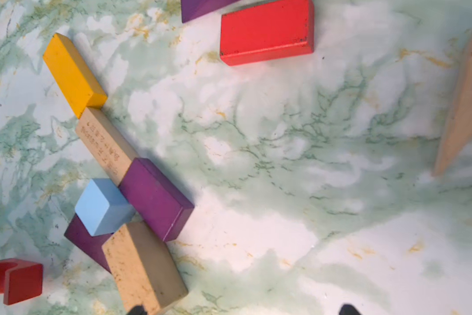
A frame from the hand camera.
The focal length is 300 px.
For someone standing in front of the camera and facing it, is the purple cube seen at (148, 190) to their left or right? right
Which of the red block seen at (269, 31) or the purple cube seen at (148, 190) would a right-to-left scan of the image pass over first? the red block
